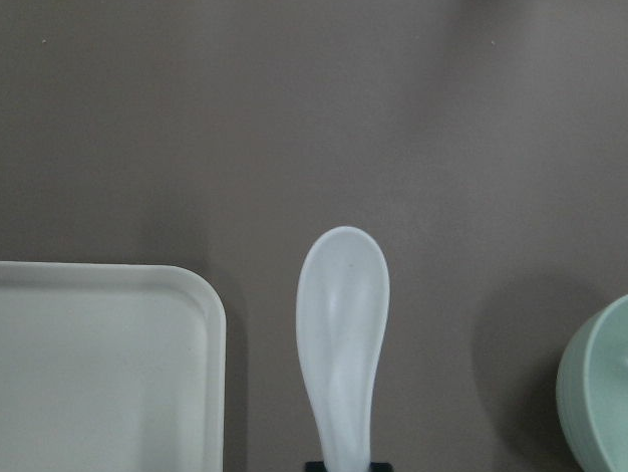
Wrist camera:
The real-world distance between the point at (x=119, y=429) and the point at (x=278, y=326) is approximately 10 centimetres.
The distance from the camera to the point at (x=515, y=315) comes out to 31 centimetres.
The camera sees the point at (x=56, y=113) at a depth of 30 centimetres.
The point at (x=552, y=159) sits 37 centimetres from the camera.
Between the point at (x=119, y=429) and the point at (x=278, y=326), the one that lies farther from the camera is the point at (x=278, y=326).
